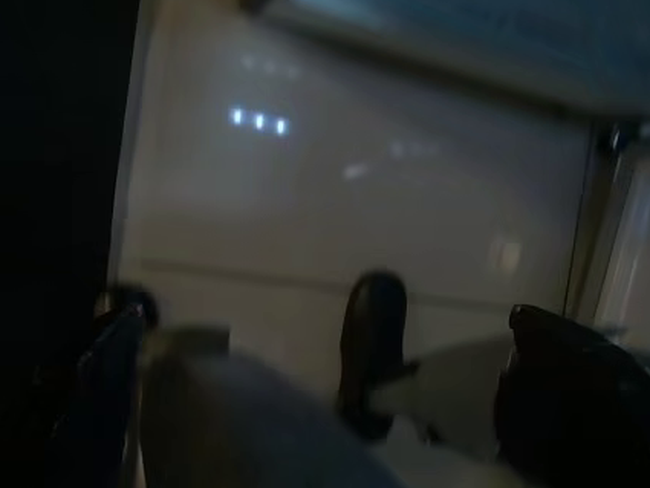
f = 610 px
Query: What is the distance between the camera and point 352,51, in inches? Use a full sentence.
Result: The depth of point 352,51 is 25.1 in.
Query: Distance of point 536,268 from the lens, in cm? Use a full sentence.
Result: Seen from the camera, point 536,268 lies at a depth of 72.3 cm.
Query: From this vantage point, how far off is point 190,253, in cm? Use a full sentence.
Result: The camera is separated from point 190,253 by 59.7 cm.
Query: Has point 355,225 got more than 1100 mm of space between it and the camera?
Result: No.
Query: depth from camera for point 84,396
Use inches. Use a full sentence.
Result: Along the camera's viewing axis, point 84,396 is 3.2 in out.
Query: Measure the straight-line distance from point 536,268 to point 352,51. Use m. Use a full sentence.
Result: The estimated distance from point 352,51 to point 536,268 is 0.322 m.
